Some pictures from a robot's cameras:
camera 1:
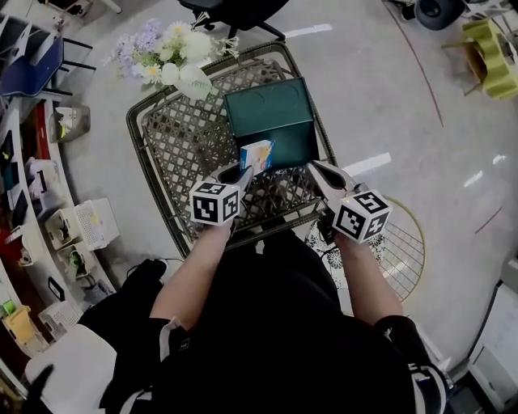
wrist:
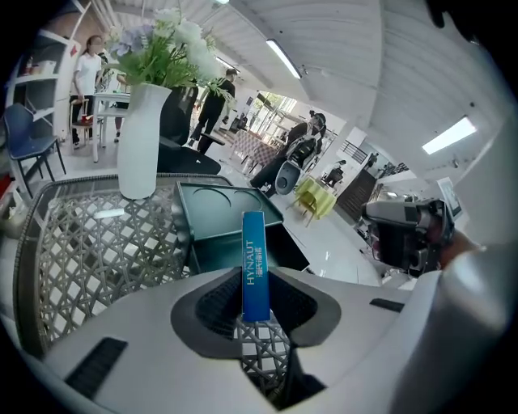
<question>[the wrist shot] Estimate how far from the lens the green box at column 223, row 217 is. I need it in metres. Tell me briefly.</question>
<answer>Its depth is about 0.23m.</answer>
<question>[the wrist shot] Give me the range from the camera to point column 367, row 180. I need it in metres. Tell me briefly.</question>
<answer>Approximately 4.38m.</answer>
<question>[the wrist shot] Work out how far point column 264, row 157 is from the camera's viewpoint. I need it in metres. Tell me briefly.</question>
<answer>Around 2.45m.</answer>
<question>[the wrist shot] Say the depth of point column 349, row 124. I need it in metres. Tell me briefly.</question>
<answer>Maybe 2.54m.</answer>
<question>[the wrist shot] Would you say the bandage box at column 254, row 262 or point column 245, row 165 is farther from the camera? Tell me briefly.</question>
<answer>I think point column 245, row 165.</answer>
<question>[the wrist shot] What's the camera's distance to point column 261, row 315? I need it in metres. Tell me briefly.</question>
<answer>Depth: 0.07m.</answer>
